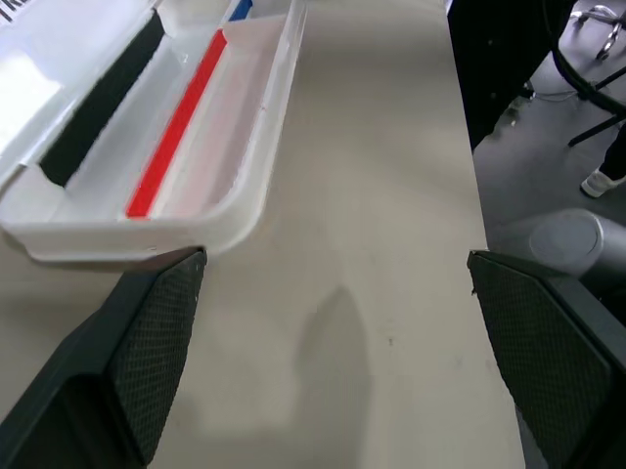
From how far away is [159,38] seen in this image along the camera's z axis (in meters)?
0.218

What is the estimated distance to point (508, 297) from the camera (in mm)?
83

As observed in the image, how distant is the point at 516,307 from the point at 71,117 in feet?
0.573

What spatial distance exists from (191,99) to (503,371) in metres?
0.184

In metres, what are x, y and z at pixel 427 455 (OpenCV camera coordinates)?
(0.035, 0.066, 0.115)

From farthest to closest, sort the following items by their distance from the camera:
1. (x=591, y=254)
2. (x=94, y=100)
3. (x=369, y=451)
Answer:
(x=591, y=254)
(x=94, y=100)
(x=369, y=451)

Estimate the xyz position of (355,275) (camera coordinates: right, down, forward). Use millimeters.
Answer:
(17, 15, 153)

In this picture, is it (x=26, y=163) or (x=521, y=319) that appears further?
(x=26, y=163)

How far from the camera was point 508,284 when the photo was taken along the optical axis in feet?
0.274

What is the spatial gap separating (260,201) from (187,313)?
0.076 metres

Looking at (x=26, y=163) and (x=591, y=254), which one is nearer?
(x=26, y=163)

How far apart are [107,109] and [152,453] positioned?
15.8 centimetres

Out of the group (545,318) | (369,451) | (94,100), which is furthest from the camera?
(94,100)

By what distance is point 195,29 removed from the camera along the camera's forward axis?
9.30 inches

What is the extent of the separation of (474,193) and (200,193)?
131 mm

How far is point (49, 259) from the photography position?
0.134 meters

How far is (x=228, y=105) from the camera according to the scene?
0.661 ft

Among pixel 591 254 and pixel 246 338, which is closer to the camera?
pixel 246 338

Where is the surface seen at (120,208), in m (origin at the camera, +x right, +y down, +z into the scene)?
(-0.076, -0.011, 0.153)

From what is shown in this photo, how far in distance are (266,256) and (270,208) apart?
0.97 inches

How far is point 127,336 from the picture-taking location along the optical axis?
61 mm

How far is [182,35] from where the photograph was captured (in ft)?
0.762

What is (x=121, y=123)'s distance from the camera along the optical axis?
178 millimetres
